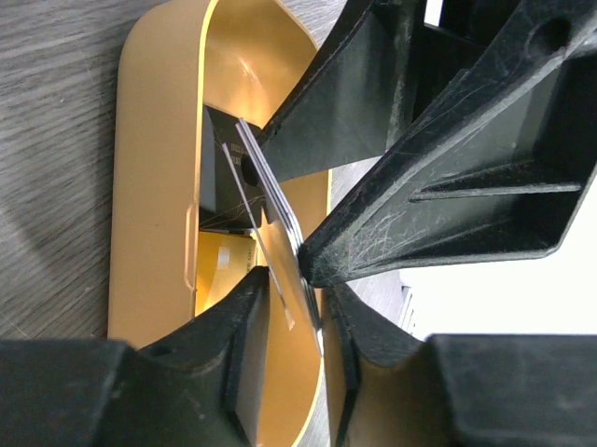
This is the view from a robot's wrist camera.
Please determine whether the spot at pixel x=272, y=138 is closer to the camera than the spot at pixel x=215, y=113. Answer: Yep.
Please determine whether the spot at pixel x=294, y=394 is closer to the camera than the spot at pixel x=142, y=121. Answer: Nope.
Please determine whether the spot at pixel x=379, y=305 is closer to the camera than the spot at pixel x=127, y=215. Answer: Nope.
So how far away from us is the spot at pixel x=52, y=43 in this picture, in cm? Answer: About 12.2 centimeters.
